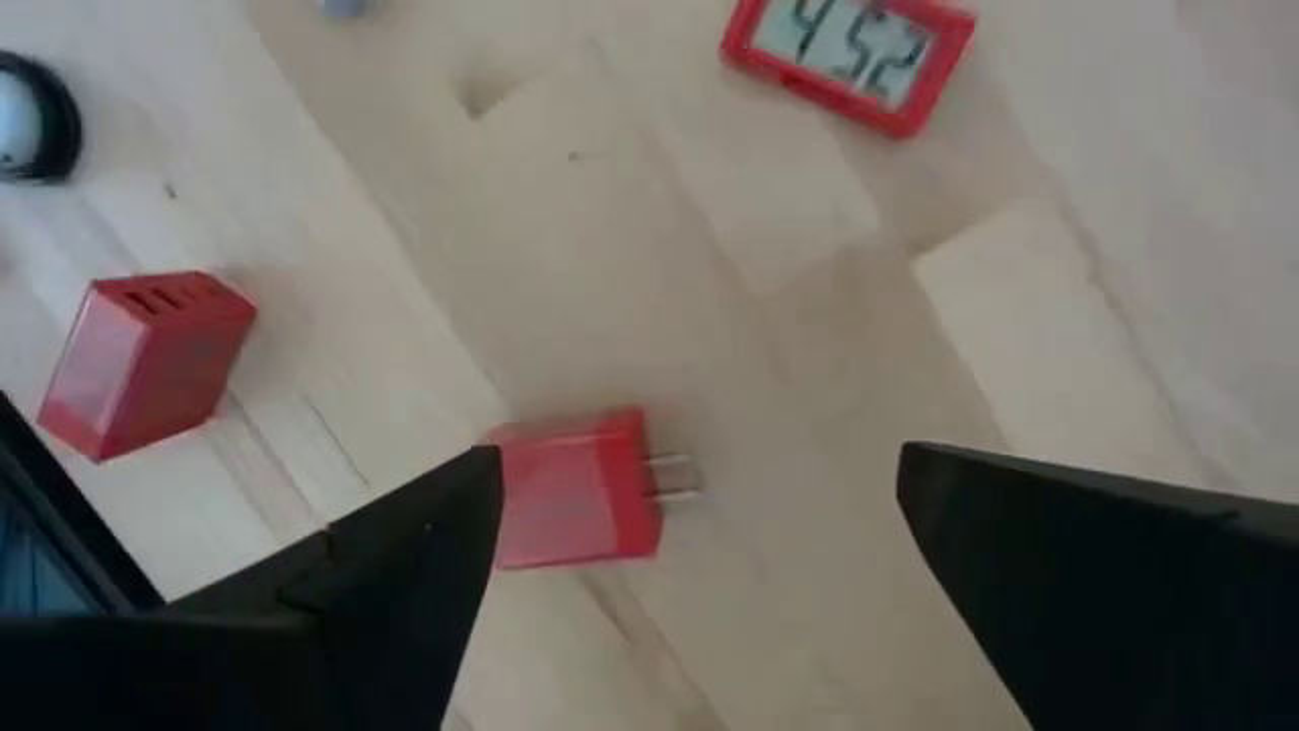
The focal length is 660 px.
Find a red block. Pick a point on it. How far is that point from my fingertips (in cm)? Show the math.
Where the fingertips would meet: at (711, 474), depth: about 10.9 cm
Red block: at (151, 352), depth: about 20.8 cm
Ahead = object depth - fingertip depth = 20.8 - 10.9 = 9.9 cm
Right of the fingertips: about -16.8 cm
Down from the fingertips: about -2.2 cm
Straight-line distance = sqrt(ahead^2 + right^2 + down^2) = sqrt(9.9^2 + (-16.8)^2 + (-2.2)^2) = 19.6 cm
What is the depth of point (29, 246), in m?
0.254
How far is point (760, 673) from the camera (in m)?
0.245
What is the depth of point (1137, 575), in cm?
6.2
